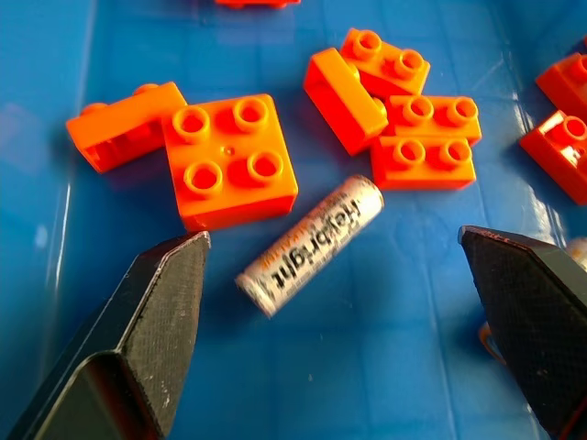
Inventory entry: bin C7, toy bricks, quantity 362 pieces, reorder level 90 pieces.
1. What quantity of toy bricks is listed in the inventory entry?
362 pieces
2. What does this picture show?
It shows a small printed cylinder, which looks like a battery, lying on a blue surface near several orange-red toy bricks, with dark gripper fingers on either side.
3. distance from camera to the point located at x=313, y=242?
About 9.8 centimetres.
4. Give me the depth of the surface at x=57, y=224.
Somewhere near 9.8 centimetres.
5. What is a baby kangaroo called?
A joey
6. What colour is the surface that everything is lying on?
The surface is blue.
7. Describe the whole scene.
The dark fingers of a gripper reach in from the lower left and lower right over a shiny blue surface. Between them lies a small cylinder with dark printing on it. Orange and red toy building bricks are scattered around the upper part of the view.
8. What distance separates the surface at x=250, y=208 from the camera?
Its depth is about 9.7 centimetres.
